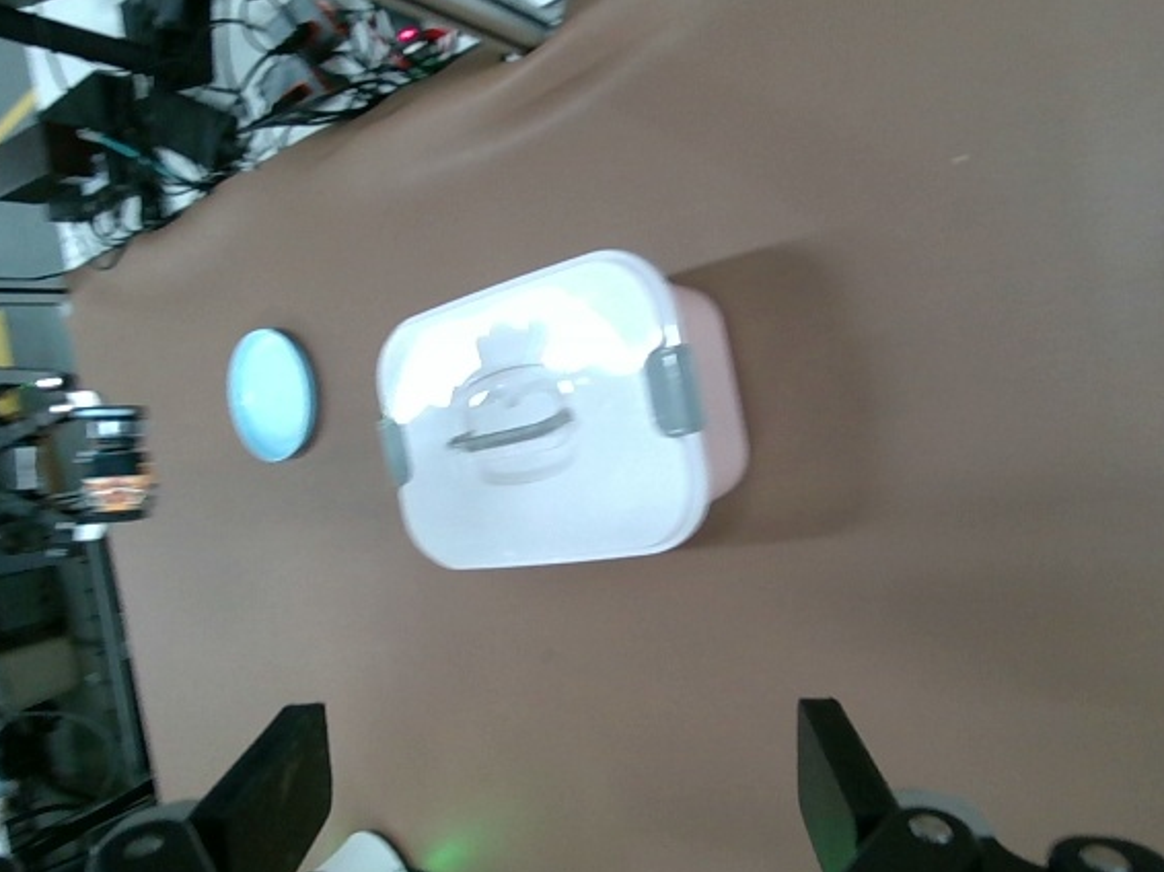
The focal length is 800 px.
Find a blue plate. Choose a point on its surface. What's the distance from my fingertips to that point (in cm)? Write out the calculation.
Where the fingertips would meet: at (562, 716), depth ≈ 16.4 cm
Blue plate: at (270, 373), depth ≈ 112.3 cm
Forward = object depth − fingertip depth = 112.3 − 16.4 = 95.9 cm
Right of the fingertips ≈ -47.7 cm
Down from the fingertips ≈ -13.6 cm
Total distance = √(forward² + right² + down²) = √(95.9² + (-47.7)² + (-13.6)²) = 108.0 cm
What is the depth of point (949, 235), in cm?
61.2
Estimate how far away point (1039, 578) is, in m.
0.60
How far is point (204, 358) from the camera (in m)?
1.24
